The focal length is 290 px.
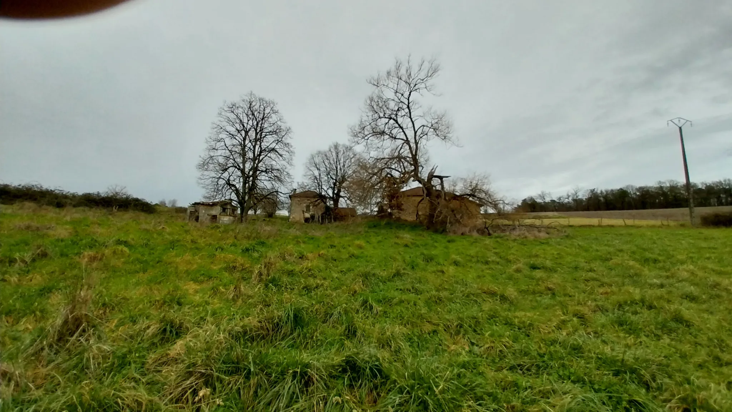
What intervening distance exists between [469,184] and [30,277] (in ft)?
65.7

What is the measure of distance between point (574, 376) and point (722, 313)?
17.2ft

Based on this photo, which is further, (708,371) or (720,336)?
(720,336)

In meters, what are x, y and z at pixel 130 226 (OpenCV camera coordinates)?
(-8.93, 0.78, 10.93)

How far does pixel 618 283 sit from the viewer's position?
25.6 feet

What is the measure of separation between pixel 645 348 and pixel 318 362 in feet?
16.0

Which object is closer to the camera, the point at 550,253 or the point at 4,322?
the point at 4,322

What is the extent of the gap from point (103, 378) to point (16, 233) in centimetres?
902

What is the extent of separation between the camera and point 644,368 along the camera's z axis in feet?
12.0

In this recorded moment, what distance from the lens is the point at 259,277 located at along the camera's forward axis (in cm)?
673

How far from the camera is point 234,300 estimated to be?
17.9 ft

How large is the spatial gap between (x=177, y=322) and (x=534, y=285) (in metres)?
7.90

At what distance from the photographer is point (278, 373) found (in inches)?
123

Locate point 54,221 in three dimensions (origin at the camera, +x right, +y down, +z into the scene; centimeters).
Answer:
(-1126, 56, 1039)

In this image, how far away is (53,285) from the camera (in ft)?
18.0

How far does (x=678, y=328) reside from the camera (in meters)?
5.12

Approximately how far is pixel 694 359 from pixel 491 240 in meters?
11.6

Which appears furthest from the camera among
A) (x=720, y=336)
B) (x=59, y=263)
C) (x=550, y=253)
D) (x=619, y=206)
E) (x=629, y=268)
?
(x=619, y=206)

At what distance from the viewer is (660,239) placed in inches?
643

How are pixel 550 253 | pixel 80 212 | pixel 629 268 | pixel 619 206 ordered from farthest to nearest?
1. pixel 619 206
2. pixel 80 212
3. pixel 550 253
4. pixel 629 268

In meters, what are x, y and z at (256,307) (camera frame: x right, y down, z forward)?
(-1.93, 1.79, 5.06)

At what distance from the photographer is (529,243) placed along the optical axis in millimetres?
14820
